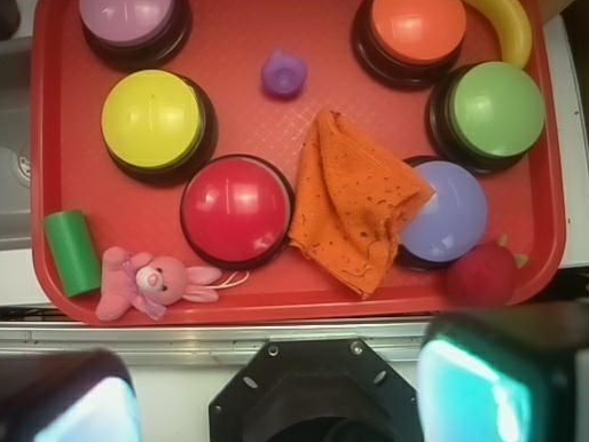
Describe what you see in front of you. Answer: A red tray holds several round push buttons with black bases, in a range of bright colours. Among them are an orange cloth, a pink plush bunny, a green cylinder and a few other small toys. Parts of a dark gripper show along the bottom of the view.
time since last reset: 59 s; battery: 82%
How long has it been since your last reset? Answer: It has been 59 seconds since my last reset.
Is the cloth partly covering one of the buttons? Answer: Yes, a blue-purple one.
In this picture, how far from the camera is the point at x=298, y=157? Tell me briefly. Answer: Roughly 11.7 inches from the viewpoint.
What depth does the camera see the cylinder at x=71, y=251 at? Tell me briefly. Answer: Depth: 10.5 inches.
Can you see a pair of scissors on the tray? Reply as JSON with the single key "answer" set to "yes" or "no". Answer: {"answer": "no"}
